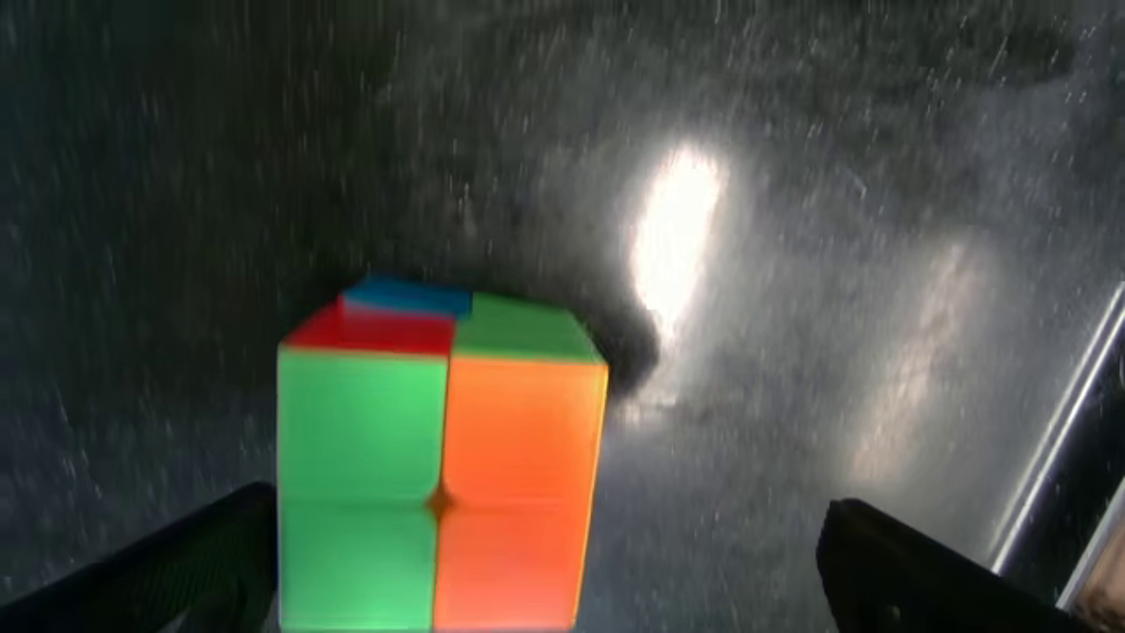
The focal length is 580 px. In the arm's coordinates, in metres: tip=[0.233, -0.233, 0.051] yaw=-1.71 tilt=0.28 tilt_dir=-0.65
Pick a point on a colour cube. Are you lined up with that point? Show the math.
Colour cube: pixel (440, 466)
Spot straight below the gripper: (560, 496)
Gap right in the picture ~ -0.020 m
Gap up in the picture ~ 0.007 m
Picture right, in the arm's axes = (cos(yaw), sin(yaw)) = (cos(-1.71), sin(-1.71)) = (-0.139, -0.990)
Picture up, in the arm's axes = (-sin(yaw), cos(yaw)) = (0.990, -0.139)
Move = gap right * picture right + gap up * picture up = -0.020 * (-0.139, -0.990) + 0.007 * (0.990, -0.139) = (0.010, 0.019) m
New position = tip + move = (0.233, -0.233) + (0.010, 0.019) = (0.243, -0.214) m
Length of the move = sqrt(0.010**2 + 0.019**2) = 0.021 m
Lined up (within 0.02 m)? 0.021 >= 0.02, so no
